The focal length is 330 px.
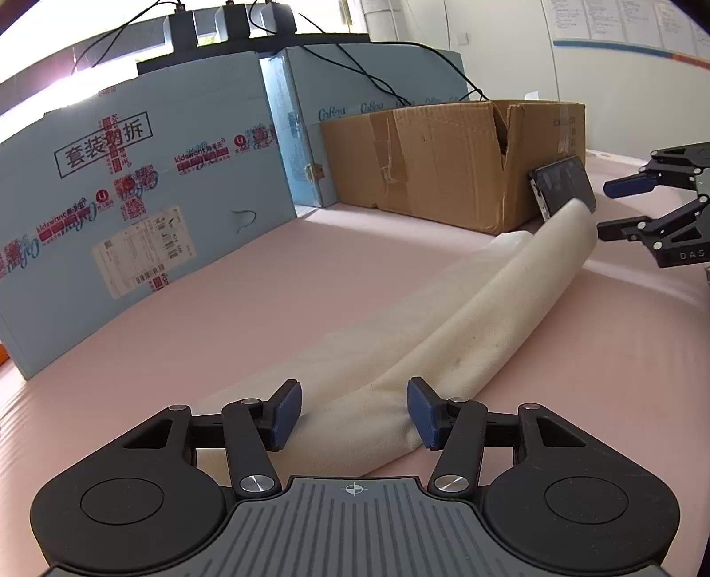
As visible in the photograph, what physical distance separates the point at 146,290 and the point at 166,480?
1.274 feet

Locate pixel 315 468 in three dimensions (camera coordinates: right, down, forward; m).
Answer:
(-0.016, 0.065, 0.122)

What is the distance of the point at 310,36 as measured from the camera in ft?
1.319

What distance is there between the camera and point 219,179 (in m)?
0.392

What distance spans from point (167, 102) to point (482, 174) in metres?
0.381

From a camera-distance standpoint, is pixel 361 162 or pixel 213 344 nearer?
pixel 213 344

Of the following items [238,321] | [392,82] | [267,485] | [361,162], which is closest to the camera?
[267,485]

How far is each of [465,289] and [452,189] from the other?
155 millimetres

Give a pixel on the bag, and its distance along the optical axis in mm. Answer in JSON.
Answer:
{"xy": [466, 329], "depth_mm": 173}

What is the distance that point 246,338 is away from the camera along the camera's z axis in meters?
0.249

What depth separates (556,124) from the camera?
28.2cm

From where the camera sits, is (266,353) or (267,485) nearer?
(267,485)

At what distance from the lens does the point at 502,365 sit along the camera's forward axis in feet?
0.534

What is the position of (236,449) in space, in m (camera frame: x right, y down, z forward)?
(-0.030, 0.035, 0.074)

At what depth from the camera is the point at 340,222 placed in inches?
17.50

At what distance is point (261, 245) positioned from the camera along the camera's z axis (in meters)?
0.425

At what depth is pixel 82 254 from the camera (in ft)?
0.952

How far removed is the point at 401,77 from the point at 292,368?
0.594 metres
